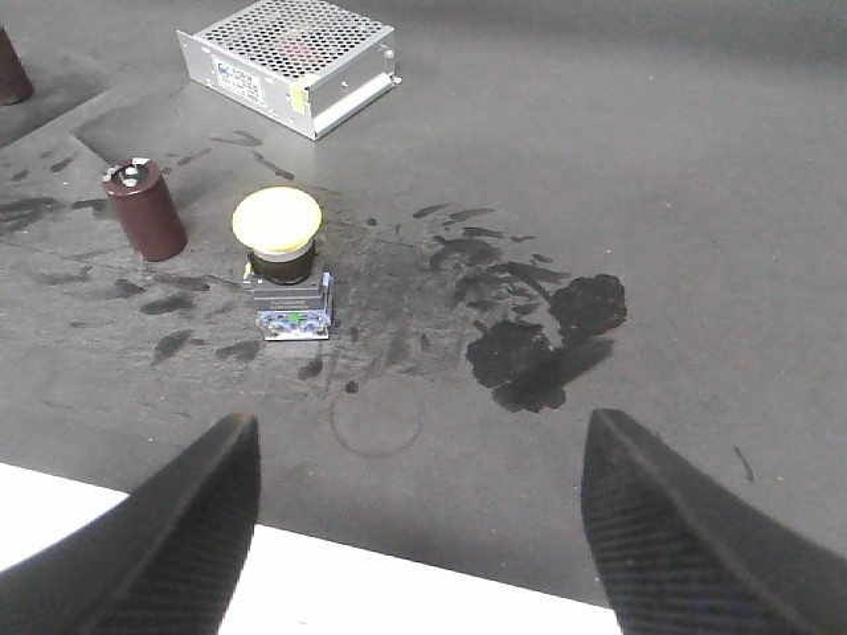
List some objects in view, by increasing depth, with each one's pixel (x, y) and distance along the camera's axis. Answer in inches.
1. dark brown cylinder: [299, 269]; 12.0 in
2. dark brown cylinder: [136, 189]; 13.4 in
3. perforated metal power supply: [306, 66]; 17.5 in

